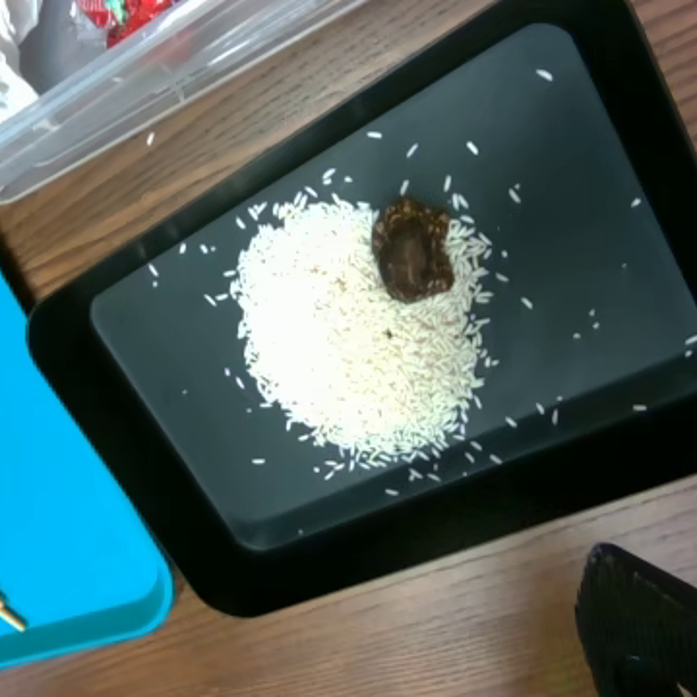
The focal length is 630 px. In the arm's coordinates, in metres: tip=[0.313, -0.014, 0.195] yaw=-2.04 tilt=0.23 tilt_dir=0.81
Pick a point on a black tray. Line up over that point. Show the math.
Black tray: at (273, 535)
Going straight down, the gripper lands at: (376, 271)
Offset right in the picture: about -0.047 m
Offset up in the picture: about -0.151 m
Picture right, in the arm's axes = (cos(yaw), sin(yaw)) = (cos(-2.04), sin(-2.04)) = (-0.452, -0.892)
Picture up, in the arm's axes = (-sin(yaw), cos(yaw)) = (0.892, -0.452)
Move = offset right * picture right + offset up * picture up = -0.047 * (-0.452, -0.892) + (-0.151) * (0.892, -0.452) = (-0.113, 0.110) m
Target = tip + move = (0.313, -0.014) + (-0.113, 0.110) = (0.200, 0.096) m
Length of the move = sqrt((-0.113)^2 + 0.110^2) = 0.158 m
Lined up before the move (within 0.02 m)? 0.158 >= 0.02, so no
